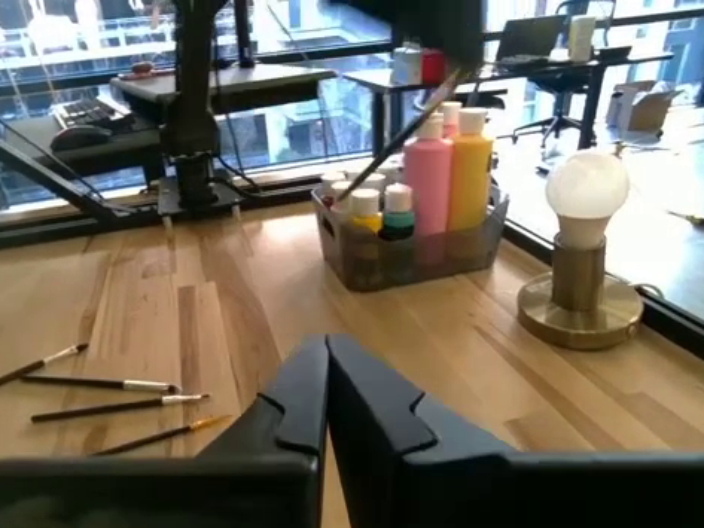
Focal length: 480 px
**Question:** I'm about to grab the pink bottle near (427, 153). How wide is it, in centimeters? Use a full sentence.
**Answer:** A gripper closing on the pink bottle near (427, 153) needs an opening of about 4.6 cm.

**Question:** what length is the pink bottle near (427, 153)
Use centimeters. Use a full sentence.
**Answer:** The estimate for the length of the pink bottle near (427, 153) is 11.9 cm.

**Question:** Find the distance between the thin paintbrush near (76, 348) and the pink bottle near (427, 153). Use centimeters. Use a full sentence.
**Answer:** The direct distance between the thin paintbrush near (76, 348) and the pink bottle near (427, 153) works out to 39.8 cm.

